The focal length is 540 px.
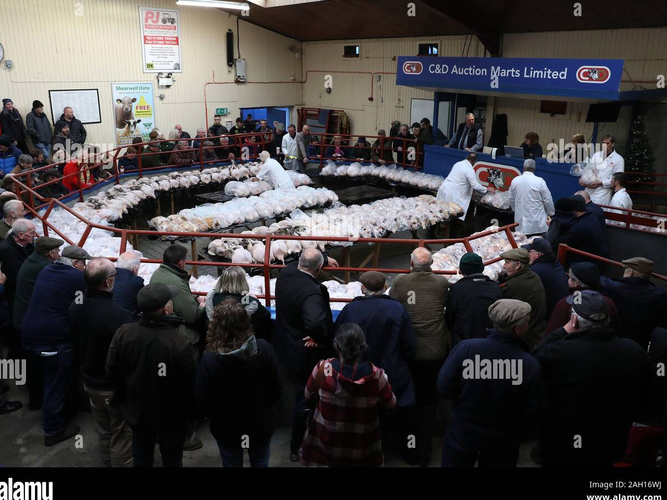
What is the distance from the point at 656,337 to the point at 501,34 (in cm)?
1188

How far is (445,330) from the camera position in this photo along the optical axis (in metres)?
4.54

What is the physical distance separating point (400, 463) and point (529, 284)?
1.90m

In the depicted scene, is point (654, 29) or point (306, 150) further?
point (306, 150)

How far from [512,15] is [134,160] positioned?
10.0 meters

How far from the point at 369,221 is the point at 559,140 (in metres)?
6.61

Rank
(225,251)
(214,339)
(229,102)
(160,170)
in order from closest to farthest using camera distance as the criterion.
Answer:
(214,339) → (225,251) → (160,170) → (229,102)

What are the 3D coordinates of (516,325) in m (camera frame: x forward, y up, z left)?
(3.18, -0.44, -1.07)

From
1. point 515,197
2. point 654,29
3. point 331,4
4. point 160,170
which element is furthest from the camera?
point 331,4

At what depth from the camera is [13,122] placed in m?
13.7

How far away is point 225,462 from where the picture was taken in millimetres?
3600

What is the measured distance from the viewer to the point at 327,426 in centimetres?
353

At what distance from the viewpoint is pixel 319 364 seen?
352cm

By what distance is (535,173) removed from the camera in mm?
11362

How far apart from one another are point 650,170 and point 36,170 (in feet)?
38.8

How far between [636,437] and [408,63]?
1122cm

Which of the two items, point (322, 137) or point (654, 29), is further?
point (322, 137)

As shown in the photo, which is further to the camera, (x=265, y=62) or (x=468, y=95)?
(x=265, y=62)

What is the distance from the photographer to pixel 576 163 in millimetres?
10749

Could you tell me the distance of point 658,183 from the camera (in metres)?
9.96

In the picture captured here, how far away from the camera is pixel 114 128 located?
16537 millimetres

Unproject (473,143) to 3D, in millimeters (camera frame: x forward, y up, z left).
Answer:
(12936, 2526, -3323)

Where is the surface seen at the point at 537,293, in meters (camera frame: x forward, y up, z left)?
(4.70, -0.38, -1.76)
